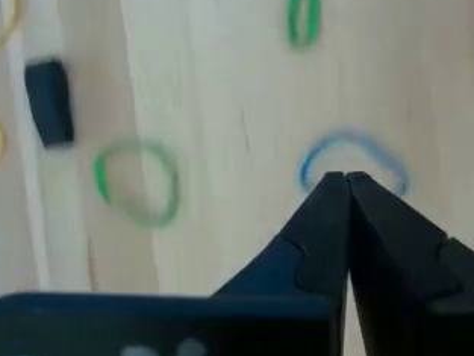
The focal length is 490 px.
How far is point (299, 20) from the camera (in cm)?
29.7
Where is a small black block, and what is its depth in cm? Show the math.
Position in the image: (46, 76)
Edges: (43, 60), (57, 144)
Size in the image = √((57 − 43)² + (144 − 60)²) = 85 px
Physical size ≈ 5.5 cm
Depth = focal length × physical size ÷ size in the image = 490 × 5.5 ÷ 85 = 31.7 cm
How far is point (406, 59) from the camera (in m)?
0.28
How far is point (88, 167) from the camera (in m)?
0.33
